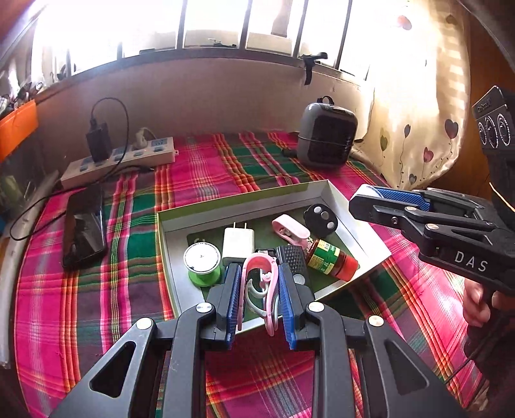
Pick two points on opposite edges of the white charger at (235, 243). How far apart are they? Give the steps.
Physical size ≈ 3.2 cm
Edge pixels: (222, 243), (254, 245)
Size in the image = sqrt((254 - 222)^2 + (245 - 243)^2) = 32 px
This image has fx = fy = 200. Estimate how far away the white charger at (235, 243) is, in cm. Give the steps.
Depth = focal length * physical size / size in the image = 200 * 3.2 / 32 = 20.0 cm
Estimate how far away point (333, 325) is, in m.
0.065
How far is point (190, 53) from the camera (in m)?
0.295
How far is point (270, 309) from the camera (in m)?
0.097
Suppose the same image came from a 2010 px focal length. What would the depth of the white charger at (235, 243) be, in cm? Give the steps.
Depth = focal length * physical size / size in the image = 2010 * 3.2 / 32 = 201.0 cm
